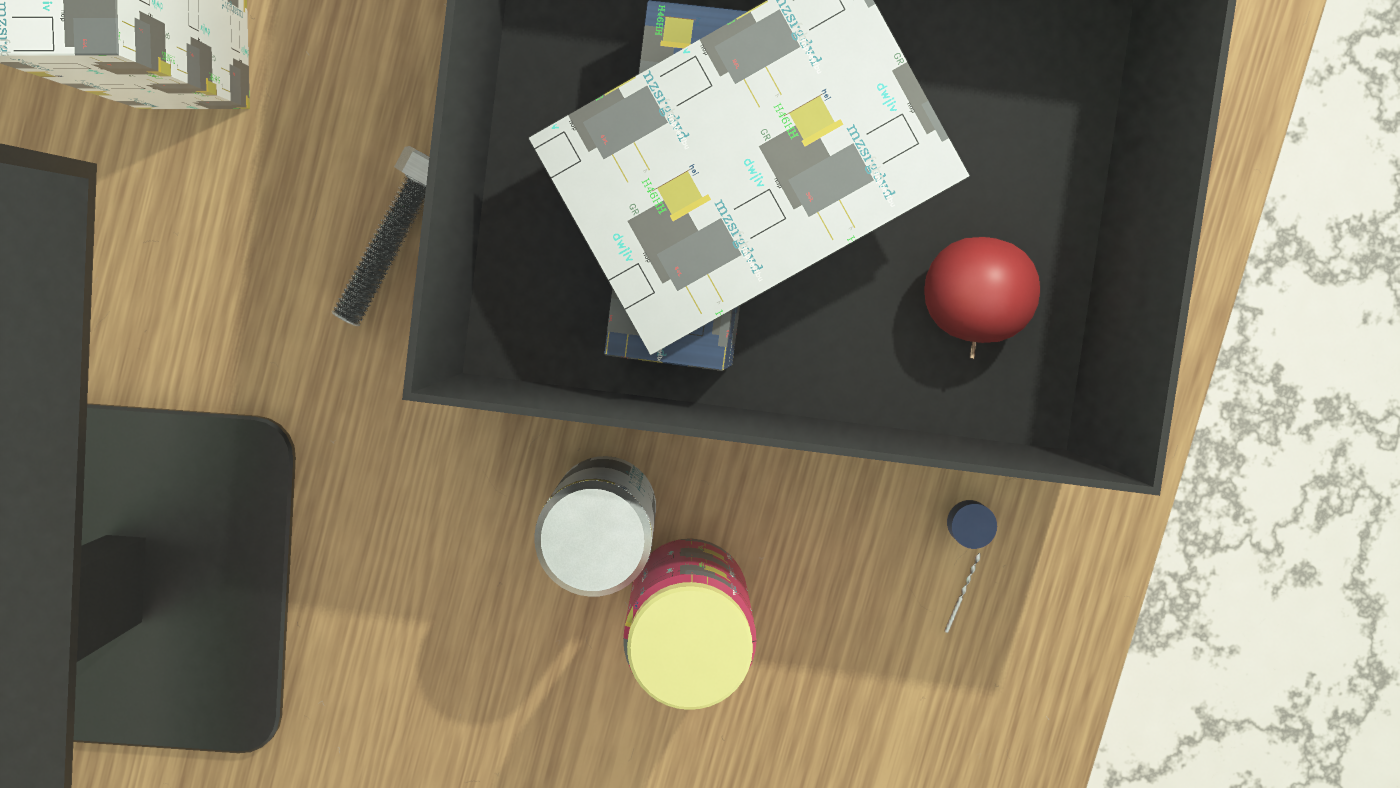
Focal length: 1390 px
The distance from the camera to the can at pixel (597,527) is 77.7 centimeters.
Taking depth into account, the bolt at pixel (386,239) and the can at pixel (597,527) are 23.5 centimeters apart.
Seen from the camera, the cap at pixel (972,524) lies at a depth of 88.5 centimeters.
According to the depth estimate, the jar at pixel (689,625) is 76.5 centimeters from the camera.
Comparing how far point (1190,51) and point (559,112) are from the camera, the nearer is point (1190,51).
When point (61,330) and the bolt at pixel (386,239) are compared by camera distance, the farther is the bolt at pixel (386,239).
